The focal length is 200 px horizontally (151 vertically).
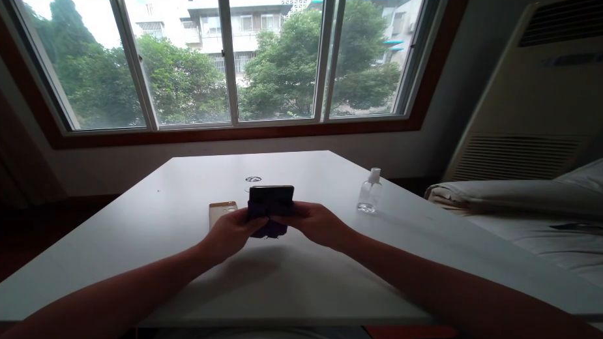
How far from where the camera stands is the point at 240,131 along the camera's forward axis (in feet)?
5.668

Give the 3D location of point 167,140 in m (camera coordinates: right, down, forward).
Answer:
(-1.207, -0.366, 1.607)

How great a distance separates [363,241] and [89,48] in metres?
7.529

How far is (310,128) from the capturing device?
6.226 feet

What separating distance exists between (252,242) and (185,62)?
9.001 meters

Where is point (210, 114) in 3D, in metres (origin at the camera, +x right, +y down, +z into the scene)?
(-3.133, -2.591, 6.585)

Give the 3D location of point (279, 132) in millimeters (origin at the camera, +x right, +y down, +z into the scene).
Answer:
(-202, -433, 1830)

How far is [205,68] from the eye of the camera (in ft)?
23.108

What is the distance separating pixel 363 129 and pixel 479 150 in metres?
0.921

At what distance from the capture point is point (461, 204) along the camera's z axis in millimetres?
1443

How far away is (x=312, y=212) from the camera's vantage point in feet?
1.175

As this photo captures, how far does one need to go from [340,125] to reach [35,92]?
250.8cm

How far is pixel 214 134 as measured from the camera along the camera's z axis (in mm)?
1663

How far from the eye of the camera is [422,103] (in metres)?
2.188

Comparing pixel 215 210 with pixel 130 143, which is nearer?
pixel 215 210

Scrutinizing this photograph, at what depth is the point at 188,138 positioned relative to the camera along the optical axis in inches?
65.28

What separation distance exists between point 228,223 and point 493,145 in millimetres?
2581

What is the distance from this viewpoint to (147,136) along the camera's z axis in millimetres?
1511

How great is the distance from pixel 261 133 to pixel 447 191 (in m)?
1.329
